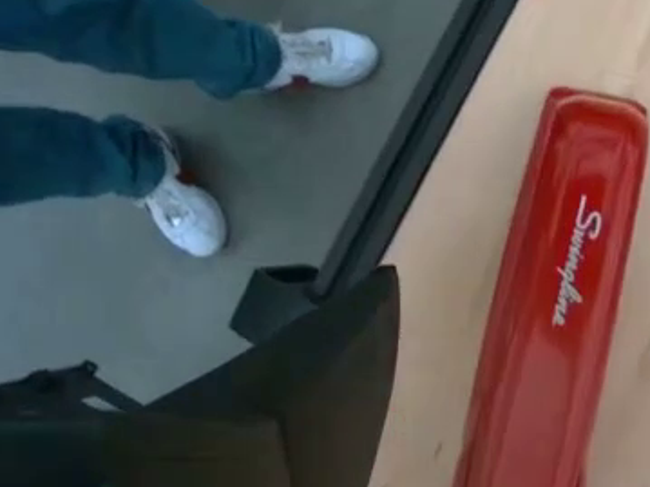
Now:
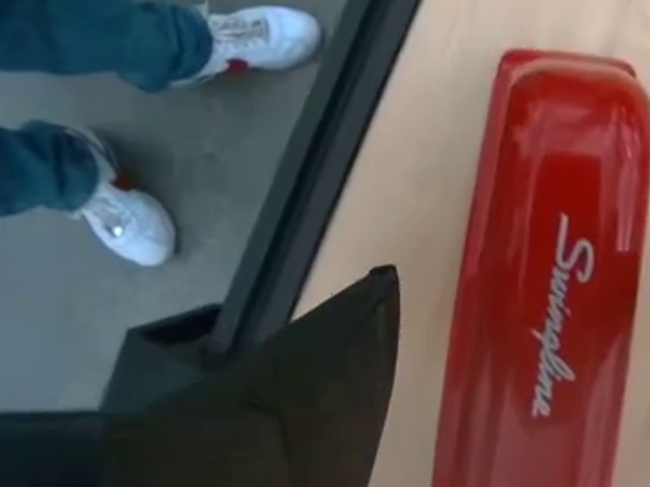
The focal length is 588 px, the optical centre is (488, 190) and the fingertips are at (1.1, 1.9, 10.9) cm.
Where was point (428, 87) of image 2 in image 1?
[494, 109]
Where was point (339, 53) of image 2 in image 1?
[430, 78]
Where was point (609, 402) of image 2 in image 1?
[600, 336]
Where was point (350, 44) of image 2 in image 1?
[440, 72]
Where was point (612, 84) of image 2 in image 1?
[627, 116]
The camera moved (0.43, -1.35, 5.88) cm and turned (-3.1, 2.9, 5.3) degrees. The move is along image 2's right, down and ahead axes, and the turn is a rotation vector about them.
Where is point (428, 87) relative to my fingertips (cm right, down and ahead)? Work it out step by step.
Same point in image 1: (494, 109)
Lens distortion: small
Without the rotation = (494, 109) rotated by (3.1, -2.9, -5.3) degrees = (455, 77)
Disparity in x = 455 - 428 = 27 px
Pixels from centre = 455 - 488 = -33 px
Depth = (focal length * move right - pixels from centre * move ahead) / disparity = (588 * 0.43 - (-33) * 5.88) / 27 = (252.84 - (-194.04)) / 27 = 446.88 / 27 = 16.6 cm
Right of the camera = (x - centre x) * depth / focal length = (428 - 488) * 16.6 / 588 = -1.7 cm
Down from the camera = (y - centre y) * depth / focal length = (87 - 190) * 16.6 / 588 = -2.9 cm
Offset = (right, down, depth) - fingertips = (-1.7, -2.9, 16.6) - (1.1, 1.9, 10.9) = (-2.8, -4.8, 5.7) cm
Between the fingers? no
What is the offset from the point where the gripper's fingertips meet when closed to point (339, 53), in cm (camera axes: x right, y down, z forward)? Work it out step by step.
Same point in image 1: (430, 78)
Lens distortion: small
Without the rotation = (430, 78) rotated by (3.1, -2.9, -5.3) degrees = (387, 51)
Disparity in x = 387 - 339 = 48 px
Pixels from centre = 387 - 488 = -101 px
Depth = (focal length * move right - pixels from centre * move ahead) / disparity = (588 * 0.43 - (-101) * 5.88) / 48 = (252.84 - (-593.88)) / 48 = 846.72 / 48 = 17.6 cm
Right of the camera = (x - centre x) * depth / focal length = (339 - 488) * 17.6 / 588 = -4.5 cm
Down from the camera = (y - centre y) * depth / focal length = (53 - 190) * 17.6 / 588 = -4.1 cm
Offset = (right, down, depth) - fingertips = (-4.5, -4.1, 17.6) - (1.1, 1.9, 10.9) = (-5.6, -6.0, 6.7) cm
Between the fingers? no
